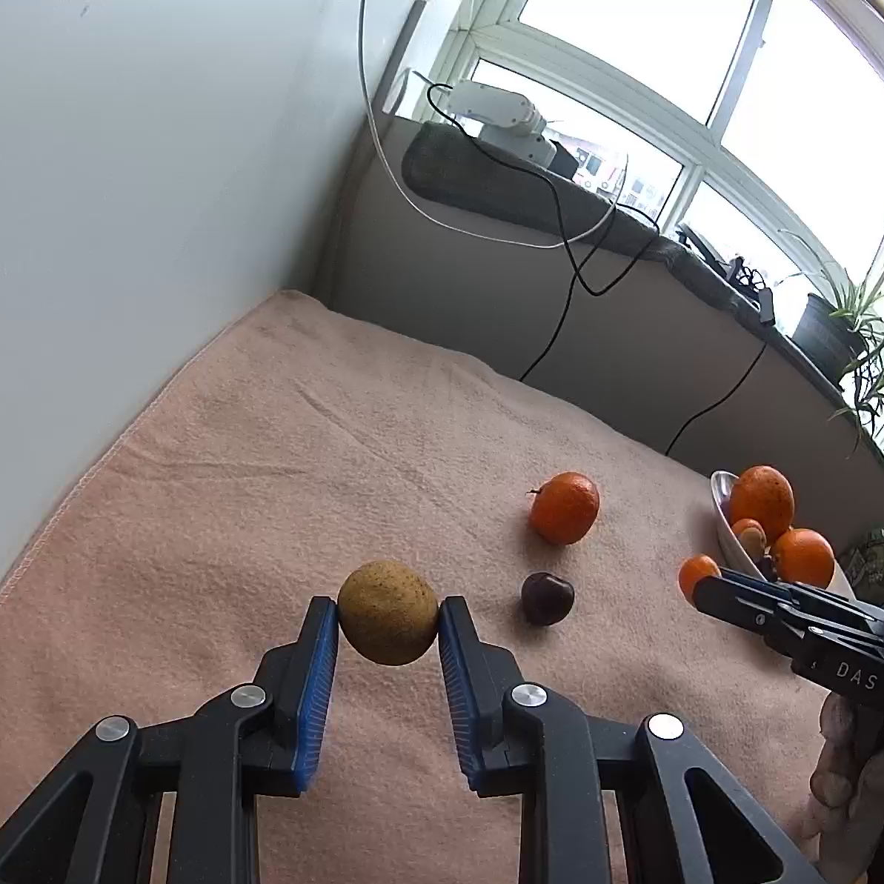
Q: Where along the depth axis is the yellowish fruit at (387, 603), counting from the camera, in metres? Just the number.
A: 0.111
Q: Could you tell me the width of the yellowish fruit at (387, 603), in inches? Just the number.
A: 1.0
